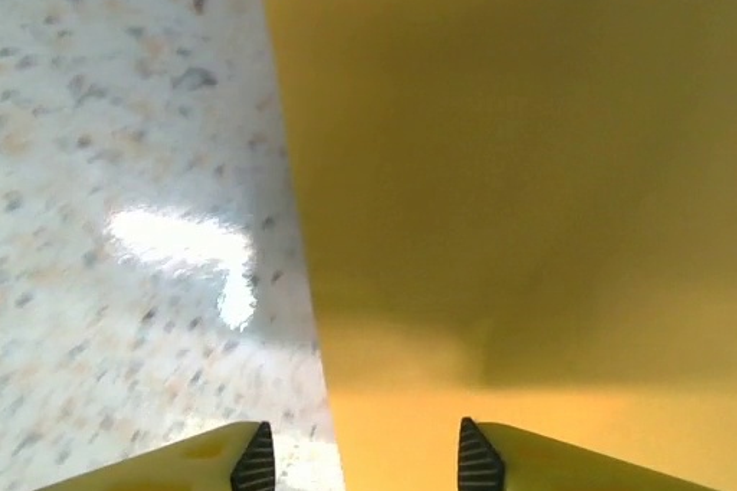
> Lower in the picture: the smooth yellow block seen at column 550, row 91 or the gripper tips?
the gripper tips
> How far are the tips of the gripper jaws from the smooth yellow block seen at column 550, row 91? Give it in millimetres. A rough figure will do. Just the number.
65
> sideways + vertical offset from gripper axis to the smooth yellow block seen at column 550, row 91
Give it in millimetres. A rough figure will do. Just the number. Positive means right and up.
(28, 54)
